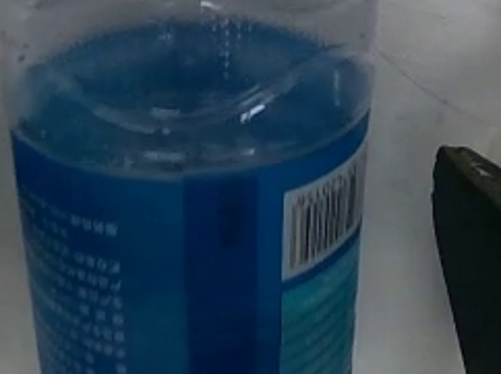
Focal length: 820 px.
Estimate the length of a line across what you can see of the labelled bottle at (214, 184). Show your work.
Physical size ≈ 5.6 cm
Opposite edges: (19, 184), (363, 184)
Apparent size = 363 - 19 = 344 px
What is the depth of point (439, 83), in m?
0.184
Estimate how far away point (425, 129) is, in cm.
18.9
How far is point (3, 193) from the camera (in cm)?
19.0
